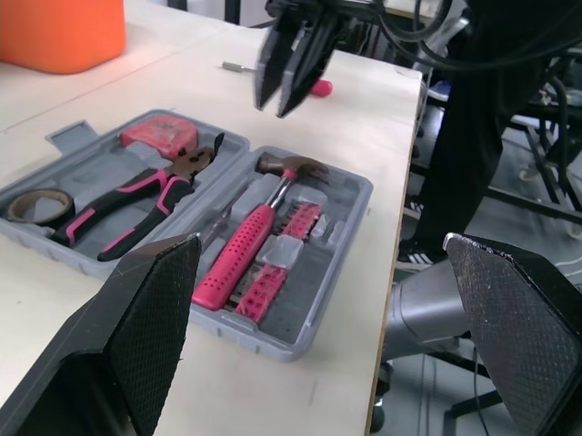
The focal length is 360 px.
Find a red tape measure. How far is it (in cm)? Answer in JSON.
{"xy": [159, 135], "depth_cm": 33.9}
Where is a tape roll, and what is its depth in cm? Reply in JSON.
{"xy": [36, 204], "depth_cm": 26.4}
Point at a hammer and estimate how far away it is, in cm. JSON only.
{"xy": [250, 246], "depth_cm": 25.4}
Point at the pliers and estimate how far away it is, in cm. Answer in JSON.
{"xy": [137, 194], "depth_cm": 28.3}
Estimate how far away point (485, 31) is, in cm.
78.8
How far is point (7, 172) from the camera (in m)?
0.301
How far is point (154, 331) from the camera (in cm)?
7.0
